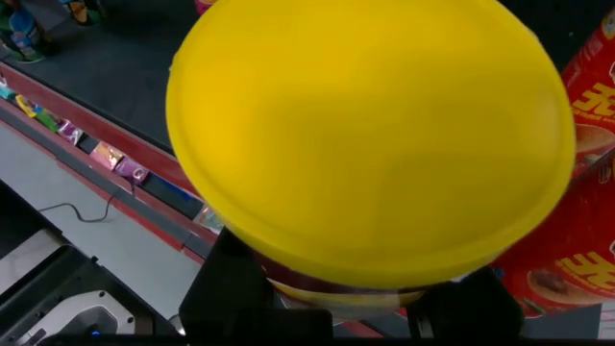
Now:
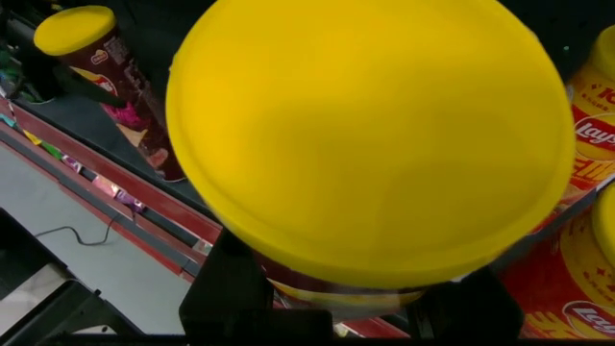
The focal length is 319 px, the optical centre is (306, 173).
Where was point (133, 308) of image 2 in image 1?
[133, 283]
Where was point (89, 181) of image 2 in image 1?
[87, 154]
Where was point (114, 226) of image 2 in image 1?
[114, 202]
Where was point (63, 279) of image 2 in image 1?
[58, 244]
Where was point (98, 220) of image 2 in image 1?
[97, 197]
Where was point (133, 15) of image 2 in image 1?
out of view
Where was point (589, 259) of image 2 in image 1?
out of view
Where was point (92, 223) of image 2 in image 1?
[92, 200]
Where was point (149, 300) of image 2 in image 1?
[150, 276]
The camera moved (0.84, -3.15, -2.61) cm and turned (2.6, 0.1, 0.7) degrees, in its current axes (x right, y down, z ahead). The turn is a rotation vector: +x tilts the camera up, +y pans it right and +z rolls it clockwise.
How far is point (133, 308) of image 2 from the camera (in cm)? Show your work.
Same point in image 1: (133, 283)
Lens distortion: small
Without the rotation = (133, 283) rotated by (-2.6, -0.1, -0.7) degrees = (131, 302)
Shift in y = 302 - 308 = -6 px, too small to triangulate
Estimated depth ~ 118.8 cm
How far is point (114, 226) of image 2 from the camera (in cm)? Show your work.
Same point in image 1: (114, 202)
Lens distortion: small
Without the rotation = (114, 202) rotated by (-2.6, -0.1, -0.7) degrees = (113, 219)
Shift in y = 219 - 226 = -7 px, too small to triangulate
Estimated depth ~ 134.7 cm
